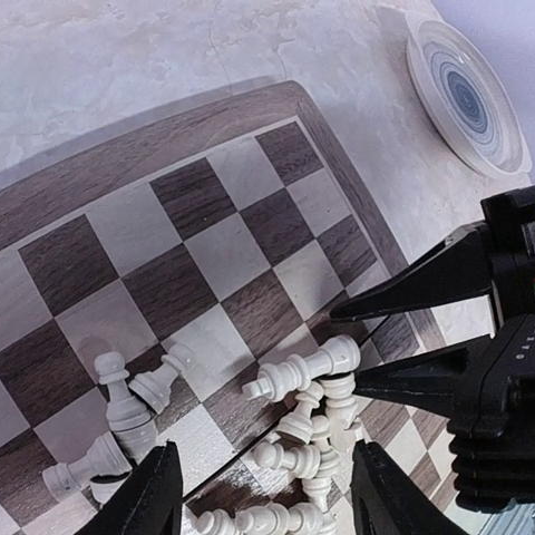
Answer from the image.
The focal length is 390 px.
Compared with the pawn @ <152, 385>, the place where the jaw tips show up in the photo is lower.
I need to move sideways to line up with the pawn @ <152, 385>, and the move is 3.9 centimetres to the left.
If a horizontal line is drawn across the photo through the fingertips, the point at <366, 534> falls below it.
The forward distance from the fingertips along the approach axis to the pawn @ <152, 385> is 3.8 centimetres.
